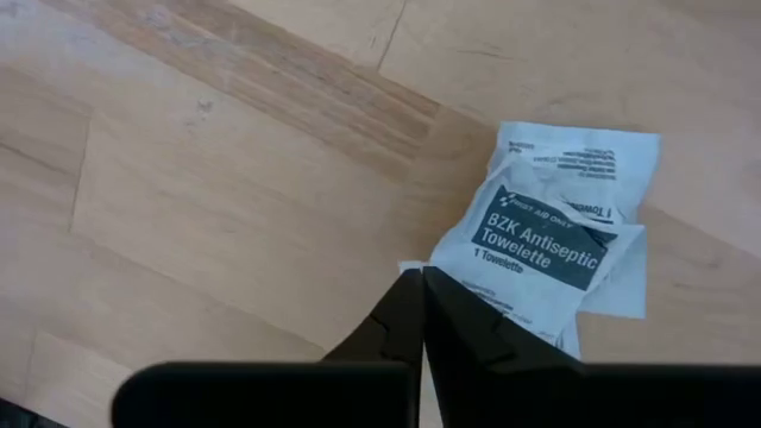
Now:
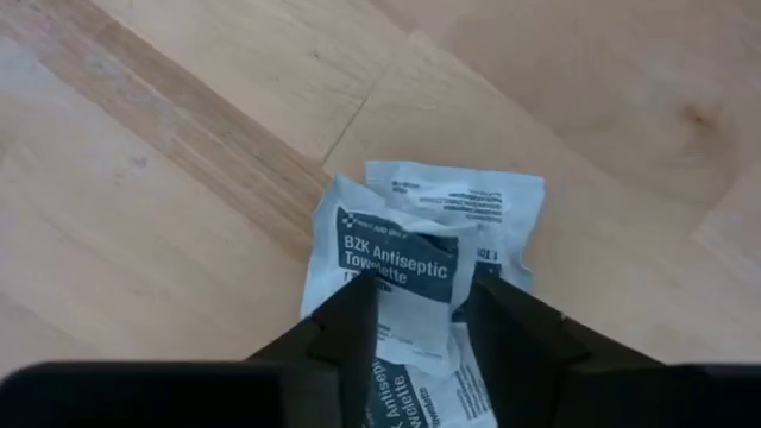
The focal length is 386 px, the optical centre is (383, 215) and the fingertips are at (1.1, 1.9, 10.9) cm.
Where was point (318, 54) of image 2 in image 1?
out of view
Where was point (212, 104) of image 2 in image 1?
[262, 32]
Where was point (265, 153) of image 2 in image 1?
[323, 71]
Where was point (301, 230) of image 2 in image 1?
[370, 139]
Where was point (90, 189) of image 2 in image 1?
[168, 141]
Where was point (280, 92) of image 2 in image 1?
[324, 4]
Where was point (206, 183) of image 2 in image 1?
[271, 113]
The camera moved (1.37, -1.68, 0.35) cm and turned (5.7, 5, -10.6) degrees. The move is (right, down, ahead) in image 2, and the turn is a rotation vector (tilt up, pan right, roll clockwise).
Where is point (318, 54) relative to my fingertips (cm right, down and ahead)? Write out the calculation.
In image 1: out of view, so can't triangulate
Estimated depth ~ 10.7 cm
Right of the camera = (x - centre x) * depth / focal length = (318 - 383) * 10.7 / 386 = -1.8 cm
Down from the camera = (y - centre y) * depth / focal length = (54 - 215) * 10.7 / 386 = -4.5 cm
From the fingertips = (right, down, depth) - fingertips = (-1.8, -4.5, 10.7) - (1.1, 1.9, 10.9) = (-2.9, -6.4, -0.2) cm
Is that point where the fingertips would close? no
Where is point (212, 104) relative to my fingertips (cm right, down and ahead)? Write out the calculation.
In image 1: (262, 32)
Lens distortion: small
Without the rotation = (262, 32) rotated by (-5.7, -5, 10.6) degrees = (262, 51)
Shift in y = 51 - 104 = -53 px
Pixels from centre = 51 - 215 = -164 px
Depth = (focal length * move down - pixels from centre * move ahead) / shift = (386 * (-1.68) - (-164) * 0.35) / (-53) = (-648.48 - (-57.4)) / (-53) = -591.08 / (-53) = 11.2 cm
Right of the camera = (x - centre x) * depth / focal length = (212 - 383) * 11.2 / 386 = -5.0 cm
Down from the camera = (y - centre y) * depth / focal length = (104 - 215) * 11.2 / 386 = -3.2 cm
From the fingertips = (right, down, depth) - fingertips = (-5.0, -3.2, 11.2) - (1.1, 1.9, 10.9) = (-6.1, -5.1, 0.3) cm
Is that point where the fingertips would close? no
